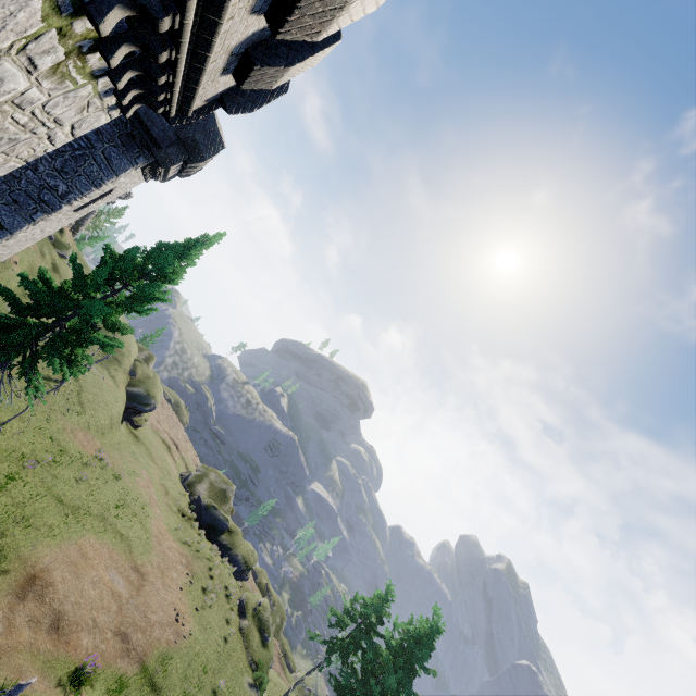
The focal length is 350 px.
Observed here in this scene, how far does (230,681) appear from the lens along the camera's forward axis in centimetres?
2330

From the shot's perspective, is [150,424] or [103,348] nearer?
[103,348]

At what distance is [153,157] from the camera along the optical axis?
16156 mm

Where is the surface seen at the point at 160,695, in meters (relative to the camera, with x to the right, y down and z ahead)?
(-9.85, 18.25, 18.28)

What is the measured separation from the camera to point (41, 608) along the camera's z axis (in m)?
14.9

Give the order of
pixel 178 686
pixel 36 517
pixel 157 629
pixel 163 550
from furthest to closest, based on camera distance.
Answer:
pixel 163 550 > pixel 157 629 > pixel 178 686 > pixel 36 517

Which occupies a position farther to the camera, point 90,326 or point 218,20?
point 90,326

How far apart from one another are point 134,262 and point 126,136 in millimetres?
5769

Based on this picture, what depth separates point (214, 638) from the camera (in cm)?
2492

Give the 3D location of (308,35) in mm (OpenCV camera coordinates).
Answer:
(-572, -4503, 5012)

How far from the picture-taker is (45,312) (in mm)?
14039

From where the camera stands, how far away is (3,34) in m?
3.26

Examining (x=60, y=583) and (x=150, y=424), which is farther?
(x=150, y=424)

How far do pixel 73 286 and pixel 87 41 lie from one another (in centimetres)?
1312

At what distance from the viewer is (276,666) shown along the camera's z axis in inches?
1988

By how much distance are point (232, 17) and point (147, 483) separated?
41098 millimetres

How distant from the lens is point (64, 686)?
13.4 meters

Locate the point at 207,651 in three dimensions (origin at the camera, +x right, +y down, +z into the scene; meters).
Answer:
(-9.43, 20.35, 23.30)

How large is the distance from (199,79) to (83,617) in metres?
22.5

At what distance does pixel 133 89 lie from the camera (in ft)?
19.9

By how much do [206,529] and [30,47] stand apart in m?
45.2

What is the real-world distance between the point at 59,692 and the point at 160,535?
57.3 feet

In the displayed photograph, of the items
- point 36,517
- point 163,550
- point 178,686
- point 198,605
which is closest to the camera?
point 36,517
